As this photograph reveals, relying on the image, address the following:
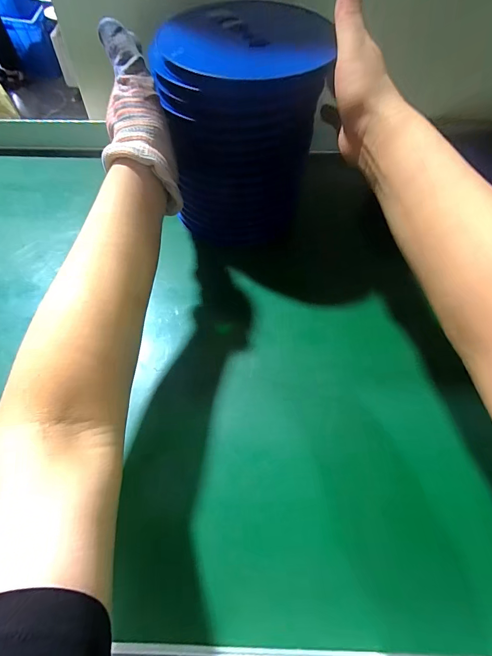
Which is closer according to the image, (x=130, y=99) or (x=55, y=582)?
(x=55, y=582)

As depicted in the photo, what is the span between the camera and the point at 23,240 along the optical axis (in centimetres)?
43.0

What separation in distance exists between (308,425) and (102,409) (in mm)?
189

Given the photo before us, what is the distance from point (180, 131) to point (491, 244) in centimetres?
30.2

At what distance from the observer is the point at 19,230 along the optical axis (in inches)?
17.24

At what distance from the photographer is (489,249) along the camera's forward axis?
20.0 cm

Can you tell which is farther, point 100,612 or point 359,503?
point 359,503

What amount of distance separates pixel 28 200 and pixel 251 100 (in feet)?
1.138

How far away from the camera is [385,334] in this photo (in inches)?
14.20

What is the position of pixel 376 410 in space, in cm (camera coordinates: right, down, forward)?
(12.7, 8.1, 32.4)

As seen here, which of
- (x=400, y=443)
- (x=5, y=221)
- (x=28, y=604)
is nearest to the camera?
(x=28, y=604)

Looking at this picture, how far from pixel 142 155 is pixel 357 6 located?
0.655 ft

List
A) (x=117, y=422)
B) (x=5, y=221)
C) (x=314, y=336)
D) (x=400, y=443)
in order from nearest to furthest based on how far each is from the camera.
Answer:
(x=117, y=422)
(x=400, y=443)
(x=314, y=336)
(x=5, y=221)

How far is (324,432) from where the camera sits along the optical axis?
314mm

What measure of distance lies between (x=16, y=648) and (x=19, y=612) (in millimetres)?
12

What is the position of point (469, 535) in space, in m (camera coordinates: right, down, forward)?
(0.184, 0.171, 0.274)

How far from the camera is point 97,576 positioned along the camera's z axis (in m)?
0.157

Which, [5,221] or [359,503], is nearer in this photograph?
[359,503]

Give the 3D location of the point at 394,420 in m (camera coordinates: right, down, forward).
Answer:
(0.142, 0.089, 0.317)

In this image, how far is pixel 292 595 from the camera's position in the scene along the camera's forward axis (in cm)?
25.7

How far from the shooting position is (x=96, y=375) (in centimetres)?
21.4

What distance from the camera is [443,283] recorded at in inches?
8.91

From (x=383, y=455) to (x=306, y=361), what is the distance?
0.371 ft
